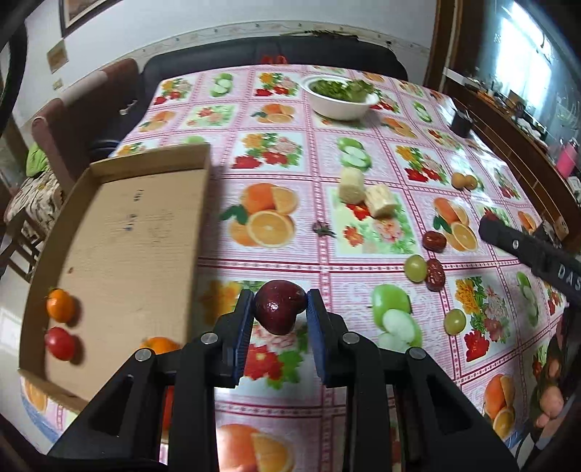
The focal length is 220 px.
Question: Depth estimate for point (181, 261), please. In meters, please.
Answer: 0.192 meters

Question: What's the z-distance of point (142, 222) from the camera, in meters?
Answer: 0.216 meters

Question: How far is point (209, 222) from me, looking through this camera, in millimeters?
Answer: 225 millimeters

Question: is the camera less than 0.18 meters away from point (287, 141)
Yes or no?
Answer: No

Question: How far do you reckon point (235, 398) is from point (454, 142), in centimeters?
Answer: 57.7 centimeters

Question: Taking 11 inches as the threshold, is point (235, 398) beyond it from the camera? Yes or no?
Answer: No

